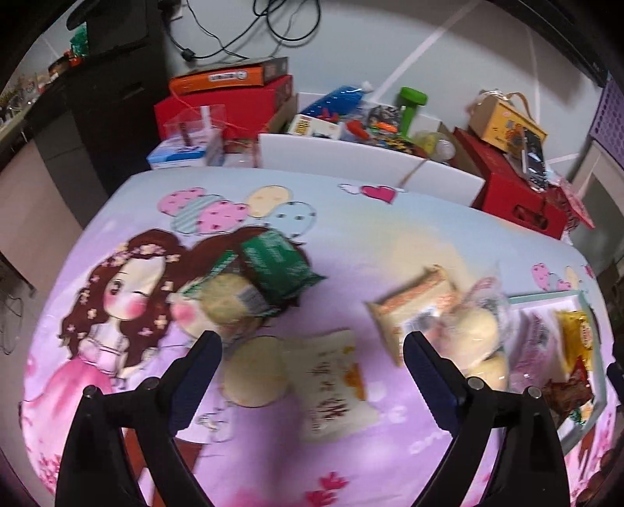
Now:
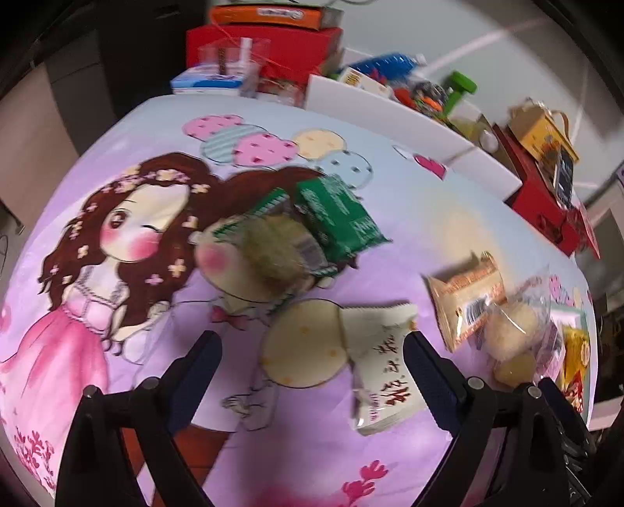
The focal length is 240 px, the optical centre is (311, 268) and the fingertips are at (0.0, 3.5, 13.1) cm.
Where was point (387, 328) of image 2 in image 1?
[322, 354]
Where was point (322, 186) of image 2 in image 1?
[261, 242]
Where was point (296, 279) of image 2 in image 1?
[244, 322]
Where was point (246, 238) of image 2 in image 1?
[203, 294]
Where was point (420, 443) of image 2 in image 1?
[377, 456]
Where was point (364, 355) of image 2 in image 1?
[300, 378]
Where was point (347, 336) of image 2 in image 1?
[286, 364]
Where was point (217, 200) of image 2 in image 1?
[186, 266]
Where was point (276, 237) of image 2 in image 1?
[224, 291]
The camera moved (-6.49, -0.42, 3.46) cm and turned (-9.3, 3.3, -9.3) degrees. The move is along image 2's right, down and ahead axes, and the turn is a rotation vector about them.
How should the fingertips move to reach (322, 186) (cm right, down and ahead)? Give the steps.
Same point in image 1: (261, 242)
Lens distortion: small
Without the rotation = (261, 242) rotated by (9.3, -3.3, 9.3) degrees = (253, 192)
Disparity in x = 253 − 322 = -69 px
Pixels from centre = 253 − 311 = -58 px
Depth = (focal length × move right − pixels from centre × move ahead) / disparity = (240 × (-6.49) − (-58) × 3.46) / (-69) = (-1557.6 − (-200.68)) / (-69) = -1356.92 / (-69) = 19.7 cm
Right of the camera ≈ 1.0 cm
Down from the camera ≈ -7.0 cm
From the fingertips = (right, down, depth) − fingertips = (1.0, -7.0, 19.7) − (0.0, 3.5, 13.1) = (1.0, -10.5, 6.6) cm
Between the fingers? no
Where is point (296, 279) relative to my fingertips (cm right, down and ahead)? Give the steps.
Same point in image 1: (244, 322)
Lens distortion: too large to triangulate
Depth ≈ 16.2 cm
Right of the camera = (x − centre x) × depth / focal length = (296 − 311) × 16.2 / 240 = -1.0 cm
Down from the camera = (y − centre y) × depth / focal length = (279 − 268) × 16.2 / 240 = 0.7 cm
From the fingertips = (right, down, depth) − fingertips = (-1.0, 0.7, 16.2) − (0.0, 3.5, 13.1) = (-1.0, -2.8, 3.1) cm
Between the fingers? no
